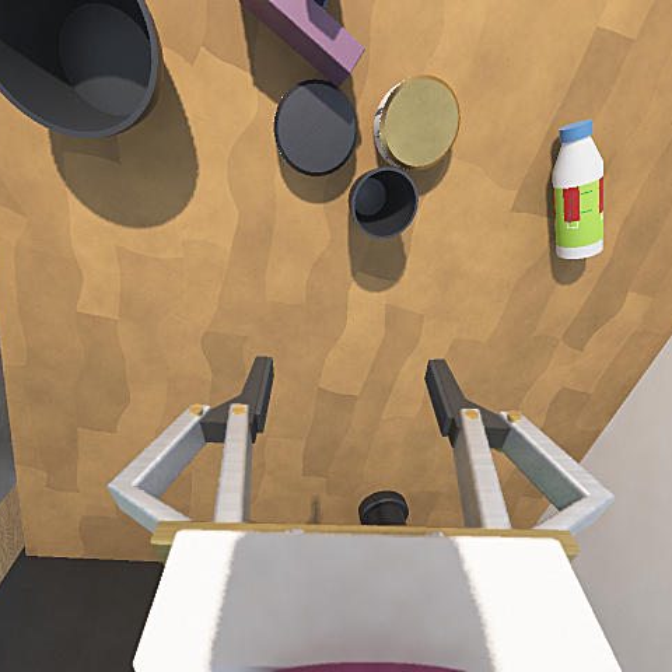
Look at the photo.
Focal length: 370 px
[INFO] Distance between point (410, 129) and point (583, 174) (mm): 200
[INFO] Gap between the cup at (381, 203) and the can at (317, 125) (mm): 20
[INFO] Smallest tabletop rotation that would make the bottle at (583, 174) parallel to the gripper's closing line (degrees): 69
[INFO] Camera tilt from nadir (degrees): 28
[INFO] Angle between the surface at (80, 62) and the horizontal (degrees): 0
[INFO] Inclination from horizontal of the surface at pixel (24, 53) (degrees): 76
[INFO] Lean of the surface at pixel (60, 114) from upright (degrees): 11
